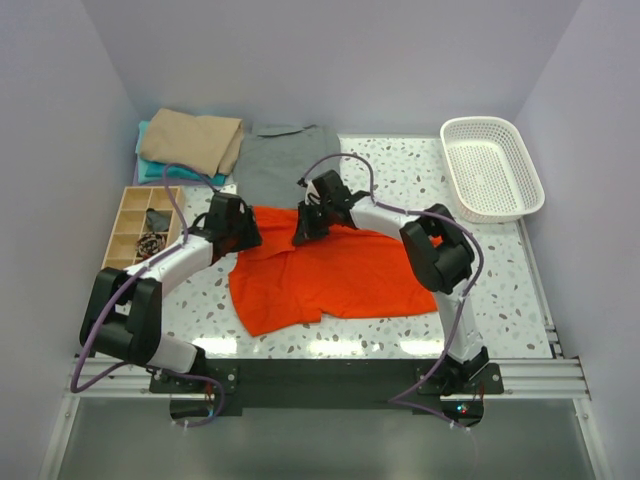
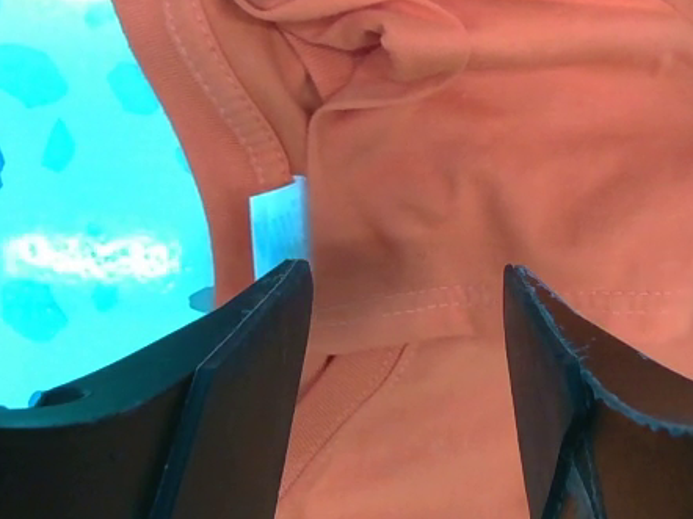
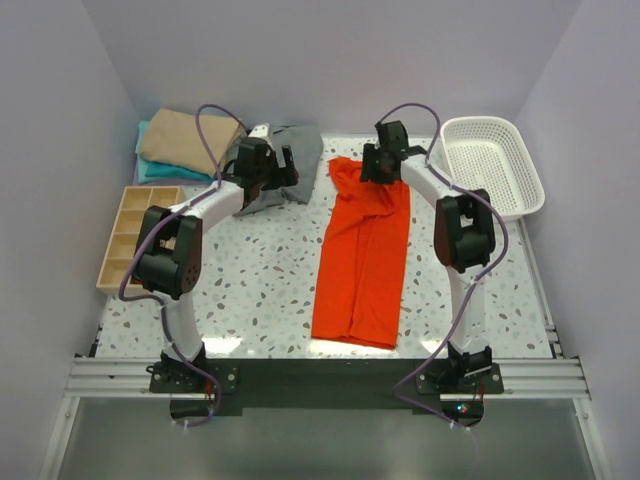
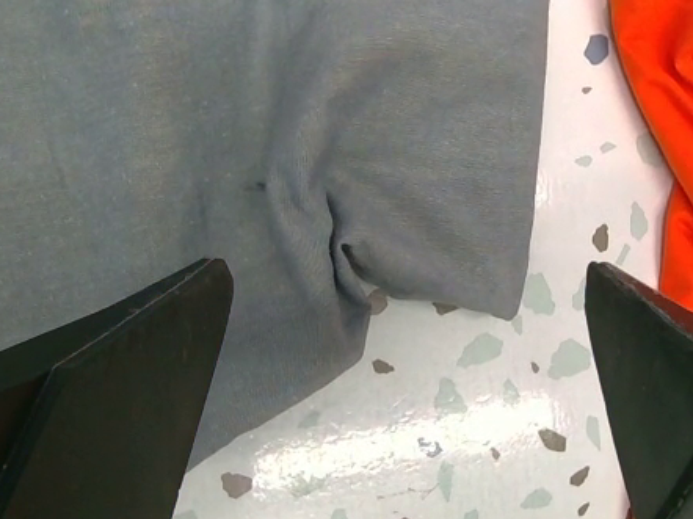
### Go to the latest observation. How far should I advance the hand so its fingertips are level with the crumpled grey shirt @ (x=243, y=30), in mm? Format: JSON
{"value_mm": 100}

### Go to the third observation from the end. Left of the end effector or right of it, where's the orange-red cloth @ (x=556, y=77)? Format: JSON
{"value": "right"}

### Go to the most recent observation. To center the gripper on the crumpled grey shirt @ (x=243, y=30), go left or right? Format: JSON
{"value": "left"}

